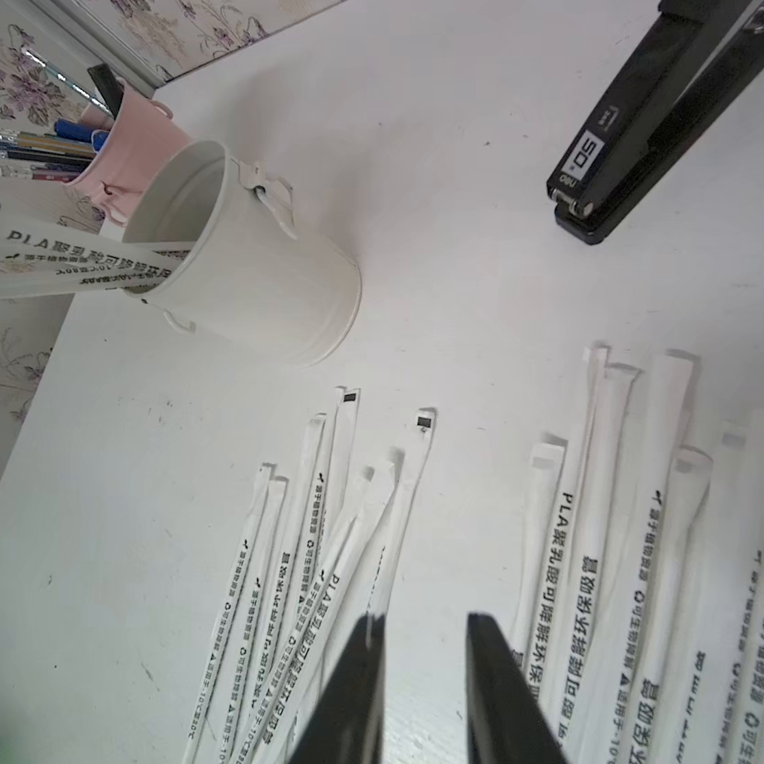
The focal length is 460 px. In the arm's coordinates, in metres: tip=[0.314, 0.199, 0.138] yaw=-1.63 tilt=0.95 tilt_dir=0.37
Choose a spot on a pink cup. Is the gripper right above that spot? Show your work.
Pink cup: at (143, 144)
Spot straight below the gripper: (570, 604)
Error right in the image ≈ -0.277 m
Error up in the image ≈ 0.305 m
Image right, in the arm's axes = (cos(yaw), sin(yaw)) = (cos(-1.63), sin(-1.63)) = (-0.059, -0.998)
Image up, in the arm's axes = (-sin(yaw), cos(yaw)) = (0.998, -0.059)
Move = error right × image right + error up × image up = -0.277 × (-0.059, -0.998) + 0.305 × (0.998, -0.059) = (0.321, 0.258) m
New position = tip + move = (0.314, 0.199) + (0.321, 0.258) = (0.635, 0.457) m
Distance to move = √(0.321² + 0.258²) = 0.412 m
Lined up (within 0.02 m)? 0.412 ≥ 0.02, so no
